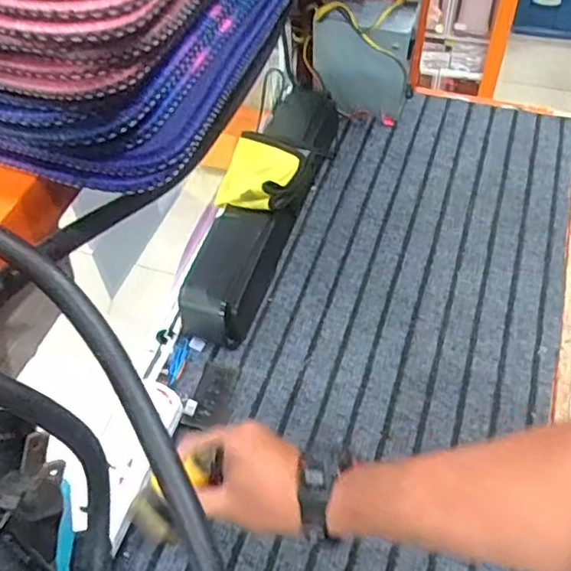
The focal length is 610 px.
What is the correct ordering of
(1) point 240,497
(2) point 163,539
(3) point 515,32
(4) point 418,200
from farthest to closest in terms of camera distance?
(3) point 515,32, (4) point 418,200, (2) point 163,539, (1) point 240,497

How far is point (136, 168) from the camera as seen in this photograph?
152 millimetres

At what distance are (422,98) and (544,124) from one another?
0.195m

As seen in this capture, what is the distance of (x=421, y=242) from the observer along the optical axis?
829mm

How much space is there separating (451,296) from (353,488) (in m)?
0.379

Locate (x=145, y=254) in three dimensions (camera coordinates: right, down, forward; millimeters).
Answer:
(-180, -40, 789)

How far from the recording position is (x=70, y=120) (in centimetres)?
14.1

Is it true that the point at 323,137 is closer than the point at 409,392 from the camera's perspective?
No

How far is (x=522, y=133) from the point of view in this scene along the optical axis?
96.2 centimetres

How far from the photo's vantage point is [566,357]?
70.5 cm

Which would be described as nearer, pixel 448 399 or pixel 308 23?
pixel 448 399

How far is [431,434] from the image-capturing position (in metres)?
0.651

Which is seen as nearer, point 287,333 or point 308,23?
point 287,333

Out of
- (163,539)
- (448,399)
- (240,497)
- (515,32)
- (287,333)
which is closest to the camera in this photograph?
(240,497)

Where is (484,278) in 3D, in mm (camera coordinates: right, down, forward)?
(254, -8, 780)

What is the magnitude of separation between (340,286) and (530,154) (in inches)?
15.42

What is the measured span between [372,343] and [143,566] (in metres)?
0.341

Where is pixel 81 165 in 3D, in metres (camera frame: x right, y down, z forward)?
(-0.050, -0.029, 0.150)

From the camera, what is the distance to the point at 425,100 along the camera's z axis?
100.5 cm

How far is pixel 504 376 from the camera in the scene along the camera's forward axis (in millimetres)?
689

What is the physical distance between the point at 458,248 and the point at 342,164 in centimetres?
21.8

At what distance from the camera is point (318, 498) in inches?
18.25

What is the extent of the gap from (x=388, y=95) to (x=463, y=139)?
13.5cm
